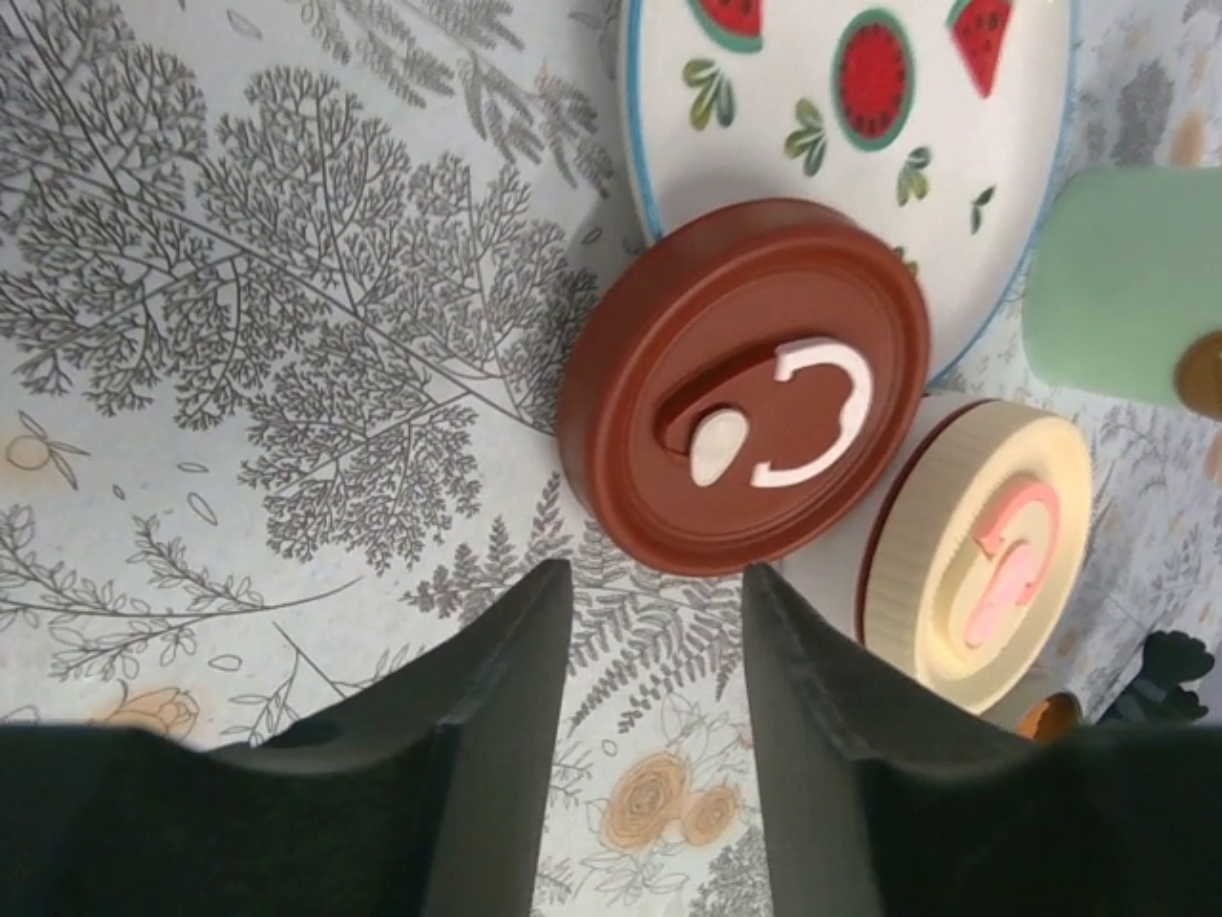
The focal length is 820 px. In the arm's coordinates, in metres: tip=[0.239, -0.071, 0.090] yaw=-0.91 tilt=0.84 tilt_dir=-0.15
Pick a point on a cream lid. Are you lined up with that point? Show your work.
Cream lid: at (976, 558)
Where the gripper would land if lowered straight down: (449, 453)
Error right in the picture ~ 0.153 m
Error up in the picture ~ -0.051 m
Picture right, in the arm's axes = (cos(yaw), sin(yaw)) = (cos(-0.91), sin(-0.91)) = (0.614, -0.790)
Picture up, in the arm's axes = (-sin(yaw), cos(yaw)) = (0.790, 0.614)
Move = error right * picture right + error up * picture up = 0.153 * (0.614, -0.790) + (-0.051) * (0.790, 0.614) = (0.054, -0.152) m
Goal = tip + move = (0.239, -0.071) + (0.054, -0.152) = (0.293, -0.223) m
Length of the move = sqrt(0.054**2 + (-0.152)**2) = 0.161 m
Lined up (within 0.02 m)? 0.161 >= 0.02, so no
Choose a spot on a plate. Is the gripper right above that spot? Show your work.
Plate: at (875, 109)
Where the gripper would land if lowered straight down: (449, 453)
Error right in the picture ~ 0.150 m
Error up in the picture ~ 0.090 m
Picture right, in the arm's axes = (cos(yaw), sin(yaw)) = (cos(-0.91), sin(-0.91)) = (0.614, -0.790)
Picture up, in the arm's axes = (-sin(yaw), cos(yaw)) = (0.790, 0.614)
Move = error right * picture right + error up * picture up = 0.150 * (0.614, -0.790) + 0.090 * (0.790, 0.614) = (0.163, -0.063) m
Goal = tip + move = (0.239, -0.071) + (0.163, -0.063) = (0.402, -0.134) m
Length of the move = sqrt(0.163**2 + (-0.063)**2) = 0.175 m
Lined up (within 0.02 m)? 0.175 >= 0.02, so no
